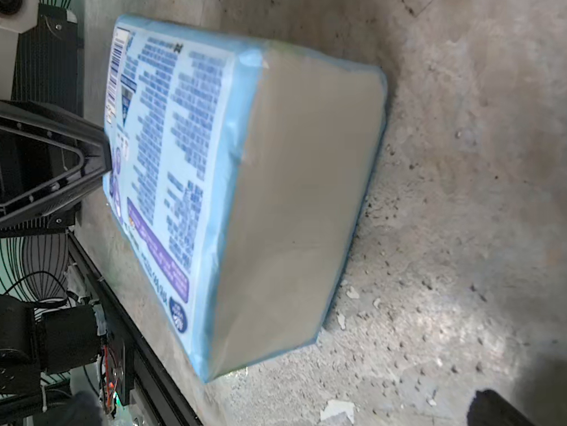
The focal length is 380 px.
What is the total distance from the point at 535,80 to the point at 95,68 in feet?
1.60

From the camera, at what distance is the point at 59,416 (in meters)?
0.09

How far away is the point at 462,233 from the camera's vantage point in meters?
0.11

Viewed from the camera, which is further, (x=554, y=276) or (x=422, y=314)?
(x=422, y=314)

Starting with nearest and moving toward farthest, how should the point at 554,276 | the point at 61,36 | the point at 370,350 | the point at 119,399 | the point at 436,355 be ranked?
the point at 554,276, the point at 436,355, the point at 370,350, the point at 119,399, the point at 61,36

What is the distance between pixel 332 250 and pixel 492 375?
5.6cm

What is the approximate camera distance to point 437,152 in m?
0.11

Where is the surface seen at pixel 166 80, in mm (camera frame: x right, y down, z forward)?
(-42, -45, 134)

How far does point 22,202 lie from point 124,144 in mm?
78

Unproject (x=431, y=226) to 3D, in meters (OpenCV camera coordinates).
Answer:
(0.045, 0.003, 0.118)

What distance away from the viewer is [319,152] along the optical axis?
4.50 inches

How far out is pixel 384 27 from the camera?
0.13 meters

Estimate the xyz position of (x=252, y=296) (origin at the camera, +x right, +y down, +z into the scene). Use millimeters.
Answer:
(-10, 24, 122)

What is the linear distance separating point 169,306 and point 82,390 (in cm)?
55.9

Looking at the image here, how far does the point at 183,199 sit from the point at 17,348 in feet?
1.17

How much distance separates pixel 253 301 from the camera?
12.3cm

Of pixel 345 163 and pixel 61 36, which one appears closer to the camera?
pixel 345 163

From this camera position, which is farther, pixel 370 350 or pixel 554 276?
pixel 370 350

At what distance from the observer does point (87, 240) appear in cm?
52.6

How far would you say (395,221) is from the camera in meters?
0.13

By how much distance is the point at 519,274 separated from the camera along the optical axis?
100 millimetres

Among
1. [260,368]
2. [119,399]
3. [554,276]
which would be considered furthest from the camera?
[119,399]

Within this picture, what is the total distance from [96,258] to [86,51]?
0.25 meters
